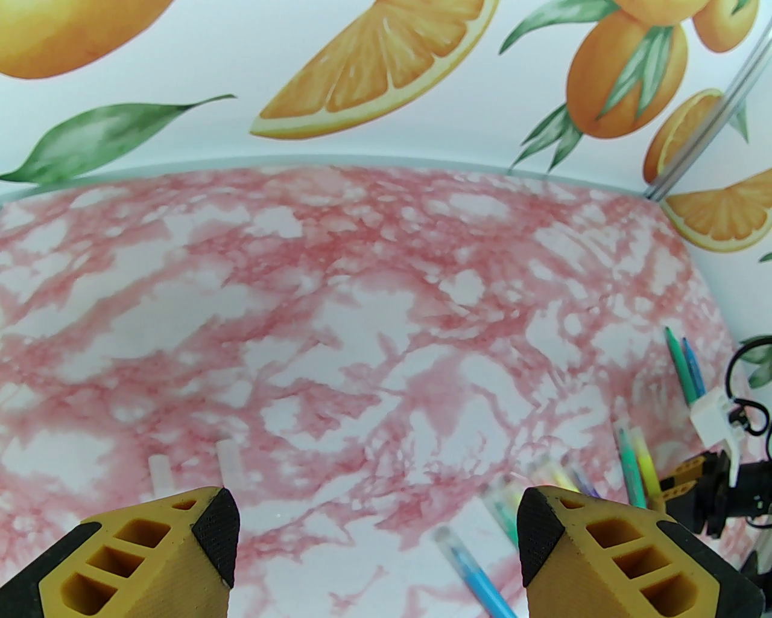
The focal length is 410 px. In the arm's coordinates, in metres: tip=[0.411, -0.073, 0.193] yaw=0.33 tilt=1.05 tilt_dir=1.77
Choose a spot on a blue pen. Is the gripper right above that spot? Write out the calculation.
Blue pen: pixel (449, 544)
Where the gripper would land: (294, 525)
Offset right in the picture ≈ 0.114 m
Offset up in the picture ≈ -0.017 m
Picture right, in the arm's axes = (cos(yaw), sin(yaw)) = (cos(0.33), sin(0.33)) = (0.946, 0.324)
Picture up, in the arm's axes = (-sin(yaw), cos(yaw)) = (-0.324, 0.946)
Move = offset right · picture right + offset up · picture up = 0.114 · (0.946, 0.324) + (-0.017) · (-0.324, 0.946) = (0.113, 0.021) m
Target = tip + move = (0.411, -0.073) + (0.113, 0.021) = (0.524, -0.052) m
Distance to move = √(0.113² + 0.021²) = 0.115 m
Lined up (within 0.02 m)? 0.115 ≥ 0.02, so no
